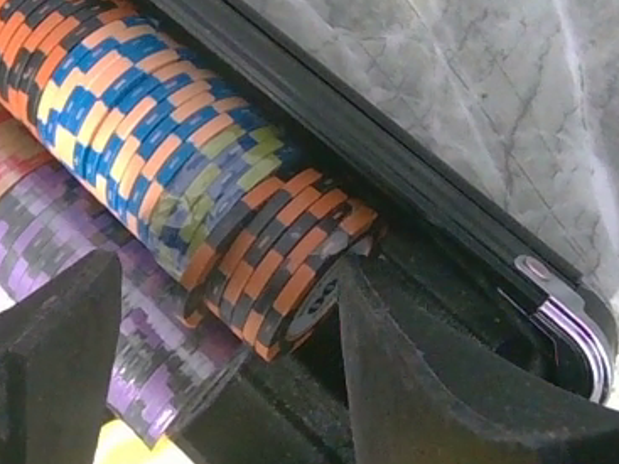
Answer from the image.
[request] Given 7 centimeters, is the point at <103, 205> nearer the camera than that?
[reply] Nope
[request] From the camera's point of view, how much farther is the point at <370, 34> than the point at <537, 301> in cm?
[reply] 3.7
[request] which is nearer, the point at <375, 137> or the point at <80, 390>
[reply] point at <80, 390>
